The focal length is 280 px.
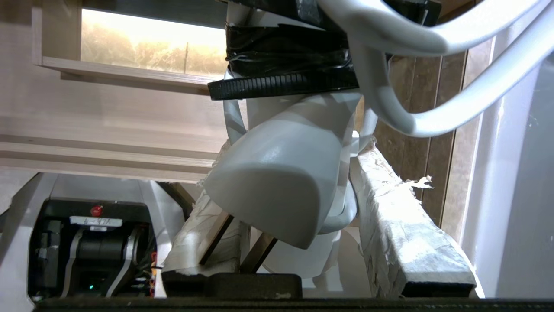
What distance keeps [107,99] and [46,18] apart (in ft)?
0.634

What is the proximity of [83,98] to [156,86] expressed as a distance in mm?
177

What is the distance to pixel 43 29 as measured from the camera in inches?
21.86

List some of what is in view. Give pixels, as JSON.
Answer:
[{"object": "hair dryer", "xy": [277, 181]}]

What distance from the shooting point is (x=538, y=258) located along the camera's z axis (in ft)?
1.614

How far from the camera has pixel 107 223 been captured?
0.750 metres

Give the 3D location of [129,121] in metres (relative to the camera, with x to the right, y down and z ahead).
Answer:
(-0.373, -0.091, 0.701)

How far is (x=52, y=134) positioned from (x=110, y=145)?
137mm

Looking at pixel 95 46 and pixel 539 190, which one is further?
pixel 95 46

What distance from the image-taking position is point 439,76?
535 millimetres

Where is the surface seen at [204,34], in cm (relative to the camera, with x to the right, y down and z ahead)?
(-25.1, -42.1, 94.7)

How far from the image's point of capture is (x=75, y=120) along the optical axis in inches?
26.94

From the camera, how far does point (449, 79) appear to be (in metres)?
0.511

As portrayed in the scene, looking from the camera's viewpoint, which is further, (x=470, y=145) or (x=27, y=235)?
(x=27, y=235)

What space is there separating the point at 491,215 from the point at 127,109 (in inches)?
32.09

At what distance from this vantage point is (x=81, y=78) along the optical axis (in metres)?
0.672

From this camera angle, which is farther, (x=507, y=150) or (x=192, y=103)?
(x=192, y=103)

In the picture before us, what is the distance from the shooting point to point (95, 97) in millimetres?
684
